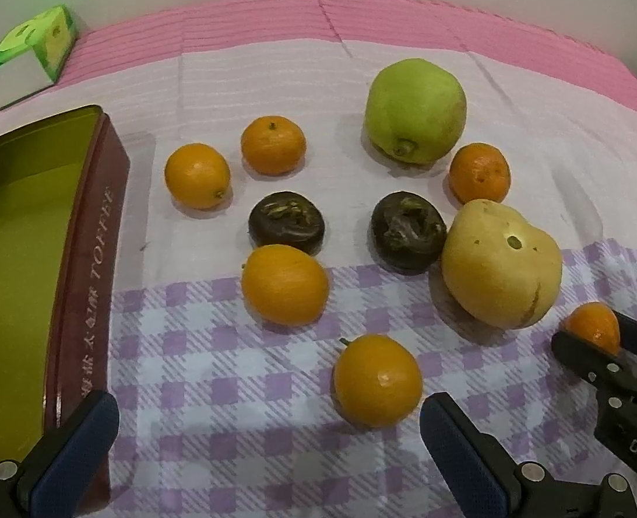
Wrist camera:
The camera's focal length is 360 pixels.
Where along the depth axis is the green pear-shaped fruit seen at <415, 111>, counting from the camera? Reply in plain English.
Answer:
I'd estimate 18.8 centimetres.
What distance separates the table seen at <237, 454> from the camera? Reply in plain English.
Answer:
The camera is 14.1 centimetres from the table seen at <237, 454>.
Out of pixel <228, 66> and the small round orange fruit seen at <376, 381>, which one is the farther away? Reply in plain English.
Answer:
Pixel <228, 66>.
